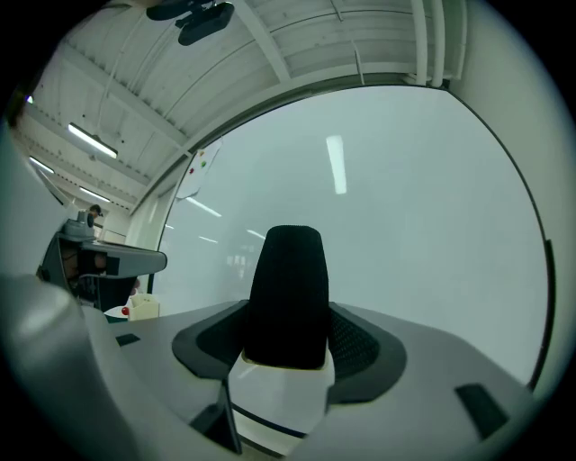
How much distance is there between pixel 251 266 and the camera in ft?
0.76

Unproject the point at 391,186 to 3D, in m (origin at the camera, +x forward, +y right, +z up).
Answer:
(0.178, 0.161, 0.073)

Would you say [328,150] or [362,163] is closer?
[362,163]

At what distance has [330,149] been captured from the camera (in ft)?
0.81

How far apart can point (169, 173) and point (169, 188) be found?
34.3cm

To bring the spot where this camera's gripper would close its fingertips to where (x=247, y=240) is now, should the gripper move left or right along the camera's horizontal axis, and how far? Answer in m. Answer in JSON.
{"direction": "left", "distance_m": 0.072}

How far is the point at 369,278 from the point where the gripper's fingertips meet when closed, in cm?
12.2

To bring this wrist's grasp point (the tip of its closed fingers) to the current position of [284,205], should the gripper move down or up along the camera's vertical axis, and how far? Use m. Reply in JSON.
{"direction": "up", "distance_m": 0.103}

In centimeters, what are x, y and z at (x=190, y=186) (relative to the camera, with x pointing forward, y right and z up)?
(46.8, -40.6, 19.0)

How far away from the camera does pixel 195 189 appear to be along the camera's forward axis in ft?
1.42

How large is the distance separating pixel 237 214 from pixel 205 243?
11.5 centimetres

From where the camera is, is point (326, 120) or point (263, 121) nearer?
point (326, 120)

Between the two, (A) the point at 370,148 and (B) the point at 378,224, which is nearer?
(B) the point at 378,224

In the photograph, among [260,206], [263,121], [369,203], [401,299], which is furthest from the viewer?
[263,121]

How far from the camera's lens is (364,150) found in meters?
0.22

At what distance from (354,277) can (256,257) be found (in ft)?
0.53

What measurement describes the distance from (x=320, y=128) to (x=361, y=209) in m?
0.24

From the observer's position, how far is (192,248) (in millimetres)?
328

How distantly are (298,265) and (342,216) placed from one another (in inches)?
5.10

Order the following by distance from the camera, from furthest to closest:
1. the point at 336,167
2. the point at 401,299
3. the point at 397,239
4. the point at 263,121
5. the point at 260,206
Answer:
1. the point at 263,121
2. the point at 260,206
3. the point at 336,167
4. the point at 397,239
5. the point at 401,299

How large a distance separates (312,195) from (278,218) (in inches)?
2.84

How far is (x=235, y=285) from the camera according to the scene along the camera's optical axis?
0.23m

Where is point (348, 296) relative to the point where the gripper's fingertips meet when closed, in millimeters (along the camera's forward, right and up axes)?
(53, 84, -30)

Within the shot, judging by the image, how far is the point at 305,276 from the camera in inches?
3.88

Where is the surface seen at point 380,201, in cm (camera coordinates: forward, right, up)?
(18.0, 13.7, 4.8)

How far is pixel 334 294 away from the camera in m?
0.17

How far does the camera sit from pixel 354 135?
0.776ft
